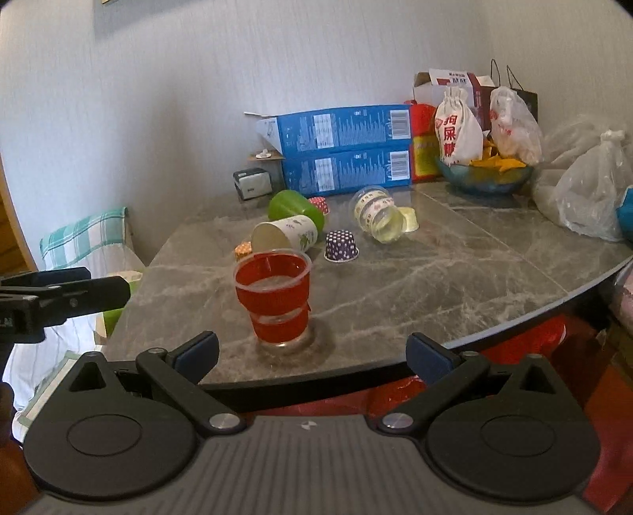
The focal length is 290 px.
Depth-wise, of the spot at pixel (422,120) and the spot at pixel (420,338), the nearer is the spot at pixel (420,338).
Measured from the camera, the spot at pixel (438,327) is 26.2 cm away.
From the viewpoint of this photo, the spot at pixel (426,164) is 68.3 cm away.
